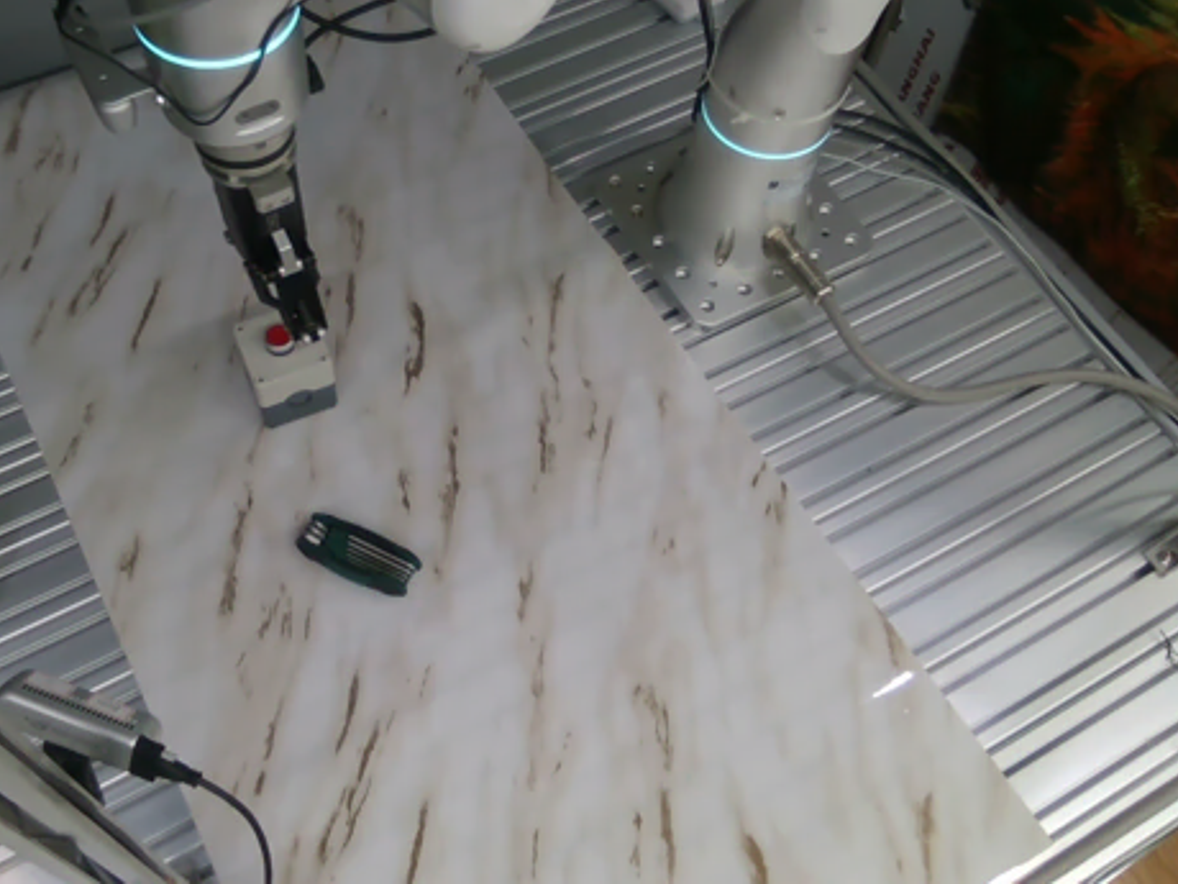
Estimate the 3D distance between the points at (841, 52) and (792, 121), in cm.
7.8
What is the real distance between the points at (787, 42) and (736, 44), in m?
0.056
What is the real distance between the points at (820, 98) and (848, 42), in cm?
6.1
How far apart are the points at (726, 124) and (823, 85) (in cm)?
9.7
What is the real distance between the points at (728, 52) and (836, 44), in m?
0.097
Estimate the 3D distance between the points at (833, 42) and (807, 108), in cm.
7.7
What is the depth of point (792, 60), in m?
0.990
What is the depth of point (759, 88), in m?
1.028
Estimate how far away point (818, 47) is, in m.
0.974
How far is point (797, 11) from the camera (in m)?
0.945
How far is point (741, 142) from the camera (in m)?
1.087
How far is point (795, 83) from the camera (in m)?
1.011
